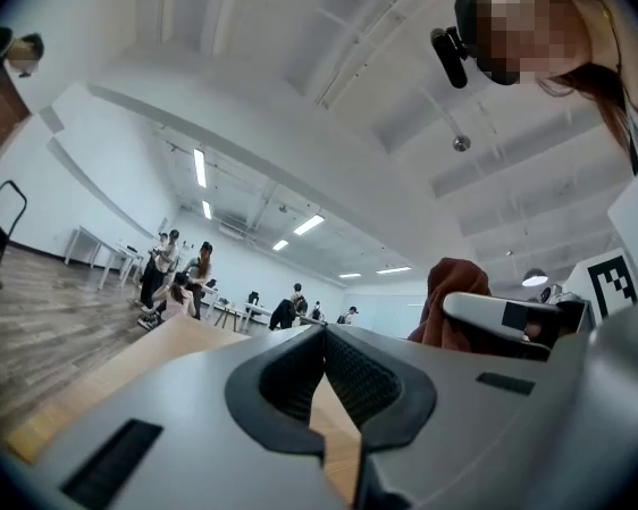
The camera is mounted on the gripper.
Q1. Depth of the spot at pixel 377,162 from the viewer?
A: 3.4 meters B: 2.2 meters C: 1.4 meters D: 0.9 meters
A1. B: 2.2 meters

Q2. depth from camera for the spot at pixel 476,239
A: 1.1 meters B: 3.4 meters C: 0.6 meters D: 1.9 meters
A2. B: 3.4 meters

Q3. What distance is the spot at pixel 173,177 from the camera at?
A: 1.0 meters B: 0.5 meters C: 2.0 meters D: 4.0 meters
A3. D: 4.0 meters

